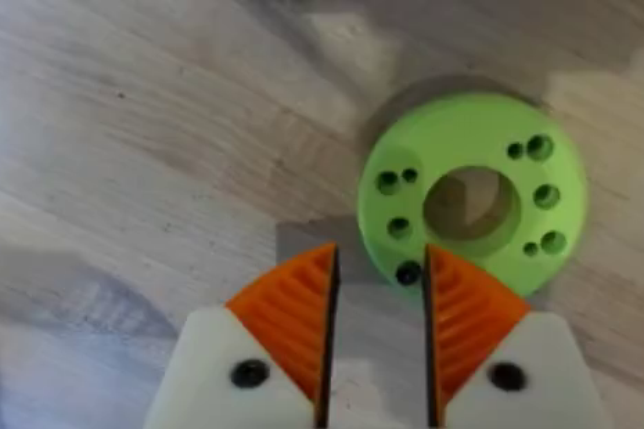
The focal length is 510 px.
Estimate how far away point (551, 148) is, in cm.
18.7
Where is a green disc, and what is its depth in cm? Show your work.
Position in the image: (482, 130)
Endpoints: (359, 190), (586, 196)
Span in pixels = √((586 − 359)² + (196 − 190)²) = 227 px
True span ≈ 8.7 cm
Distance = focal length × true span ÷ span in pixels = 510 × 8.7 ÷ 227 = 19.5 cm
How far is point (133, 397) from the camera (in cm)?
26.4
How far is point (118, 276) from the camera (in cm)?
23.7
